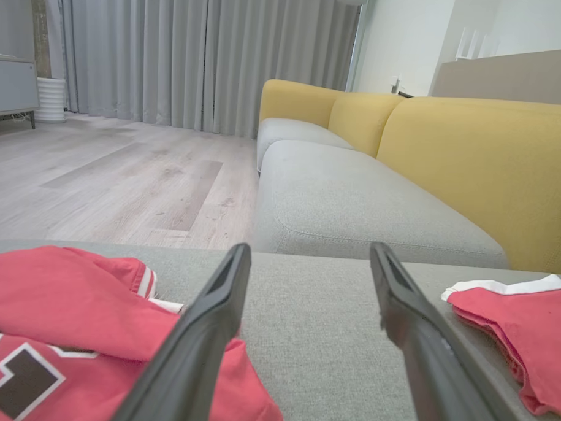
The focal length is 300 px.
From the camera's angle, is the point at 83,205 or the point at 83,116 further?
the point at 83,116

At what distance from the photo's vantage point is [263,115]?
2794mm

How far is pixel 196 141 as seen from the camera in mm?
2862

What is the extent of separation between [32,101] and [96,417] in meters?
2.879

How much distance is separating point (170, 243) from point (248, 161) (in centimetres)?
141.5

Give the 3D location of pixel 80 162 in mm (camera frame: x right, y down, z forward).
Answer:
(-1146, -275, 1830)

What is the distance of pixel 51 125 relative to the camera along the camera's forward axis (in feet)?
8.488

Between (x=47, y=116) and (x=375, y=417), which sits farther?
(x=47, y=116)

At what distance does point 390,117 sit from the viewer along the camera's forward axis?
1.531 meters

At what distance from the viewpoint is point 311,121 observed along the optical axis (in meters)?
2.695

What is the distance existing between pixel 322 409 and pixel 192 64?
3.575 metres

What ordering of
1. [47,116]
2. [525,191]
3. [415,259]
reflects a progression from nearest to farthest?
[415,259]
[525,191]
[47,116]

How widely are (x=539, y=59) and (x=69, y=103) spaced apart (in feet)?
12.752

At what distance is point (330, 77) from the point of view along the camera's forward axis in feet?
11.059

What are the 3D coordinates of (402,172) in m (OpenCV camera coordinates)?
(0.538, -0.167, 1.290)

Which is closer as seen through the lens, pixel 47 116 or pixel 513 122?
pixel 513 122

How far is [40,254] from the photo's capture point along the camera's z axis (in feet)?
0.693

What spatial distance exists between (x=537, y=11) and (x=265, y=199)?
164.5 centimetres

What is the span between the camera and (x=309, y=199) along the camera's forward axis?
0.680 m

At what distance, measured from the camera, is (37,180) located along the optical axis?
1.475 metres

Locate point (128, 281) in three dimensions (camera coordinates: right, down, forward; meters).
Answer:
(-0.126, 0.060, 0.256)

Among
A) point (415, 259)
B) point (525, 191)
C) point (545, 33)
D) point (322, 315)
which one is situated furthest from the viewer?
point (545, 33)

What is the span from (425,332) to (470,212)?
36.44 inches
